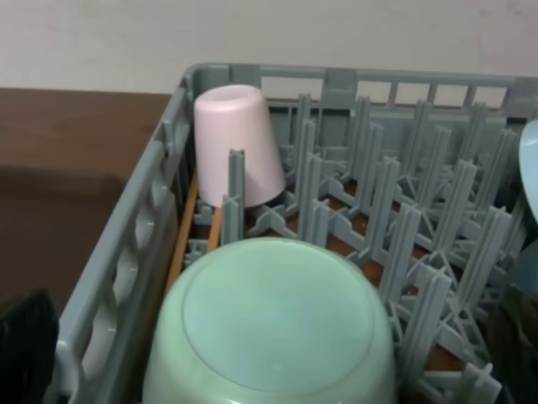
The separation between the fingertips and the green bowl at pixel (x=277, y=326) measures 0.085 meters.
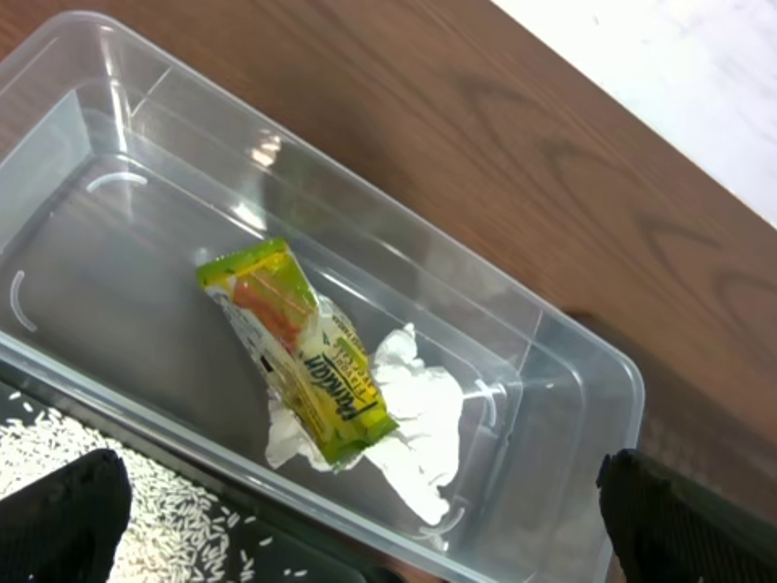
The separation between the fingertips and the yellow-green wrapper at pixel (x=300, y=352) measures 0.192 meters.
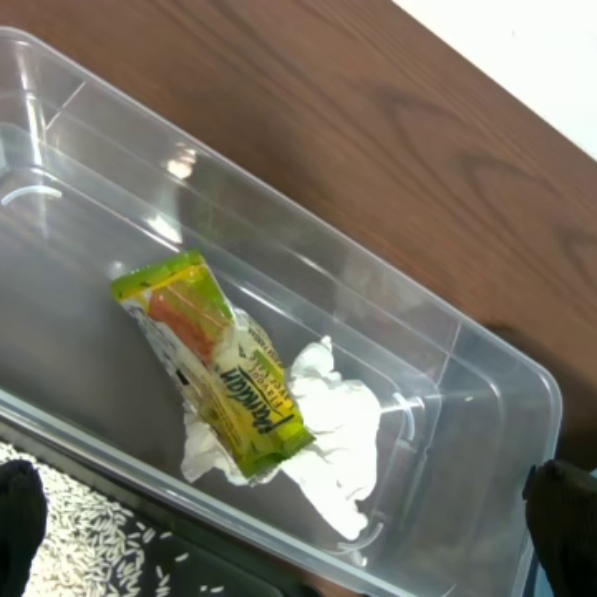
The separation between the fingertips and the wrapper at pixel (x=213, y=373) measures 0.191 meters.
